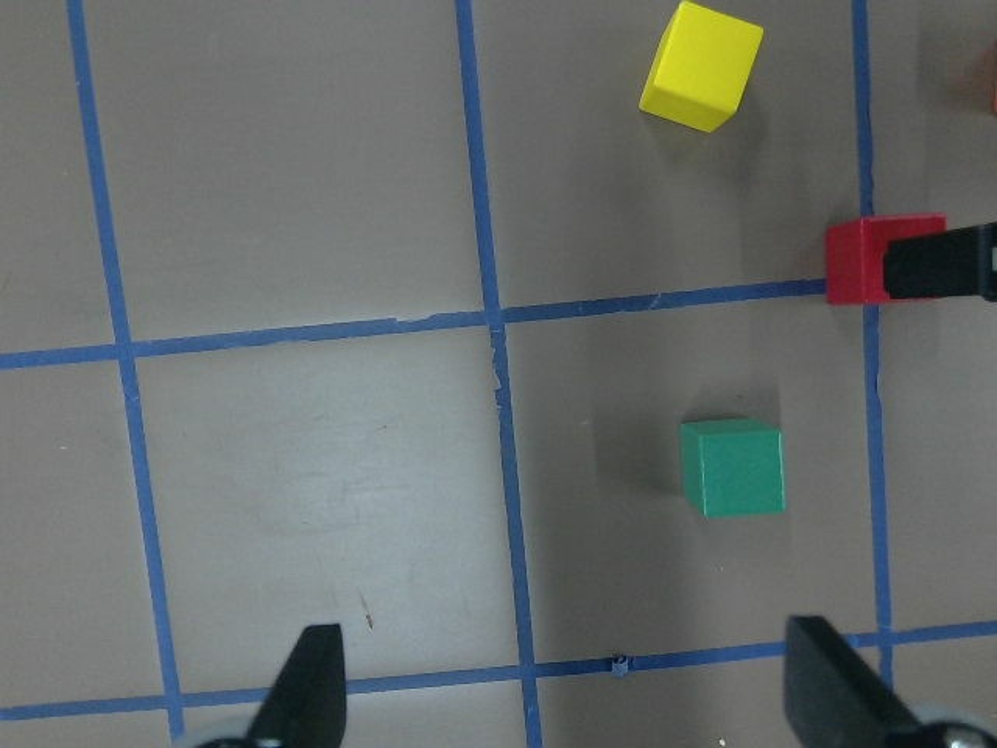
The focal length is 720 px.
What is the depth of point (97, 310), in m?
0.462
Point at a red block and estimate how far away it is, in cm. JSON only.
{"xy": [857, 245], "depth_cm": 41.8}
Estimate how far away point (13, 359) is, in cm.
46.5
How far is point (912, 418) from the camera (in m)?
0.468
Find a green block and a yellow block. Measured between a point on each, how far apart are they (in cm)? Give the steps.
Green block: pixel (732, 455), depth: about 42.4 cm
Yellow block: pixel (708, 47), depth: about 40.0 cm
Gap across the image: about 23.1 cm
Depth gap = 42.4 - 40.0 = 2.4 cm
Straight-line distance = sqrt(gap across the image^2 + depth gap^2) = sqrt(23.1^2 + 2.4^2) = 23.2 cm
